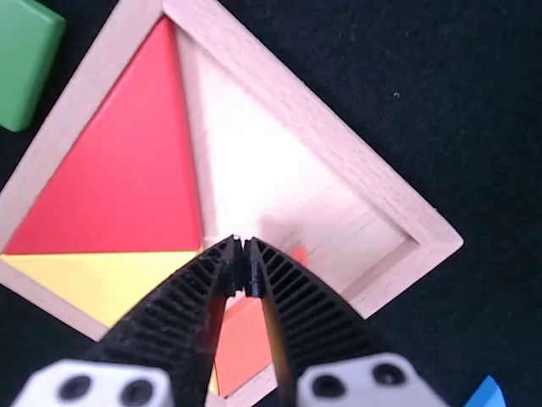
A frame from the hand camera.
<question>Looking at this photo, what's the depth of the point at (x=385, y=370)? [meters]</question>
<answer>0.079</answer>
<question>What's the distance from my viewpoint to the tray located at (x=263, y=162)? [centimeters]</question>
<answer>12.3</answer>
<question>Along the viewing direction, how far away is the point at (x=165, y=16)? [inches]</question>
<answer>4.1</answer>
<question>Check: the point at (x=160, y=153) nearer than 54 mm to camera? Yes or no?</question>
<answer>No.</answer>
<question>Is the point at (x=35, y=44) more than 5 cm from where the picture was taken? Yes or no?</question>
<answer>Yes.</answer>
